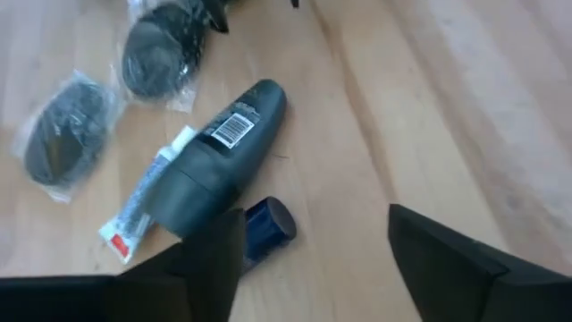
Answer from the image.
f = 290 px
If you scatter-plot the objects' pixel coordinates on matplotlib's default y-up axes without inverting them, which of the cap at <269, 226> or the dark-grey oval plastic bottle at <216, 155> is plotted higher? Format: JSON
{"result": "the cap"}

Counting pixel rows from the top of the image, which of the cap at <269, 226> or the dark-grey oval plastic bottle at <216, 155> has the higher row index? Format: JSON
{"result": "the cap"}

